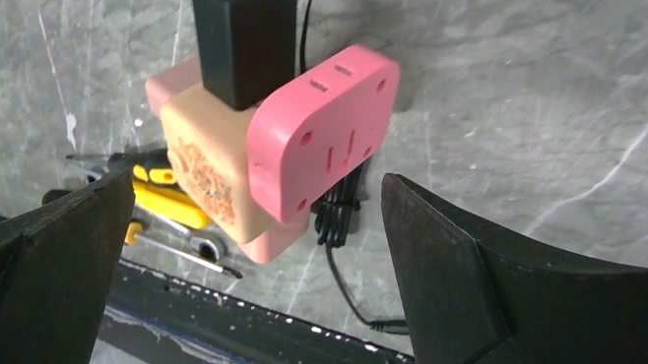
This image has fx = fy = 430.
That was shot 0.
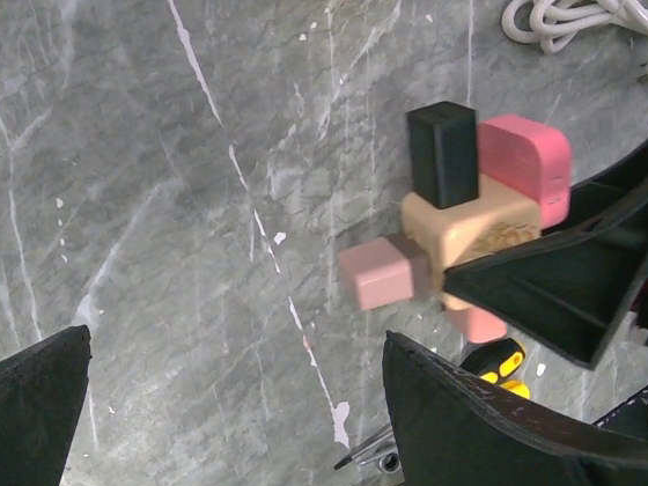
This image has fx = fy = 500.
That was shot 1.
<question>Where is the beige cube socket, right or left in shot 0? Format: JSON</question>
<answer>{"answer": "left"}</answer>
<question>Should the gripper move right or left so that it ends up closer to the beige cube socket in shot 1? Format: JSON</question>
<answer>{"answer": "right"}</answer>
